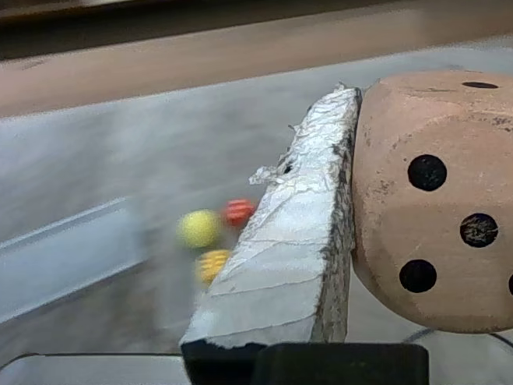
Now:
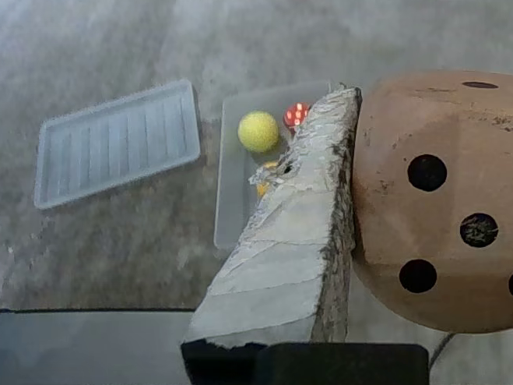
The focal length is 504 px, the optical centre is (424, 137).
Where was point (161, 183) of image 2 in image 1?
[101, 291]
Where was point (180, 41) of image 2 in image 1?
[119, 166]
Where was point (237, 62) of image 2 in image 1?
[175, 177]
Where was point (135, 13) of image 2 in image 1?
[74, 148]
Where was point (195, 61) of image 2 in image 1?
[134, 181]
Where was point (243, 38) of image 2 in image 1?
[180, 156]
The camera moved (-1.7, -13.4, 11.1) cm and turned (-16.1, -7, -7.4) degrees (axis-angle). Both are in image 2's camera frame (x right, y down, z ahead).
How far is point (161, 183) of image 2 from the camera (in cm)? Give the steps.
Same point in image 1: (101, 291)
Lens distortion: small
Without the rotation = (101, 291) rotated by (16.1, 7, 7.4) degrees = (184, 105)
Parallax in y = 105 − 183 = -78 px
Pixels from centre = 105 − 137 = -32 px
Depth = (focal length × move down − pixels from centre × move ahead) ÷ parallax = (504 × (-13.4) − (-32) × 11.1) ÷ (-78) = (-6753.6 − (-355.2)) ÷ (-78) = -6398.4 ÷ (-78) = 82.0 cm
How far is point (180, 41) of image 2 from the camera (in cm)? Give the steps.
Same point in image 1: (119, 166)
Lens distortion: small
Without the rotation = (119, 166) rotated by (16.1, 7, 7.4) degrees = (197, -10)
Parallax in y = -10 − 41 = -51 px
Pixels from centre = -10 − 137 = -147 px
Depth = (focal length × move down − pixels from centre × move ahead) ÷ parallax = (504 × (-13.4) − (-147) × 11.1) ÷ (-51) = (-6753.6 − (-1631.7)) ÷ (-51) = -5121.9 ÷ (-51) = 100.4 cm
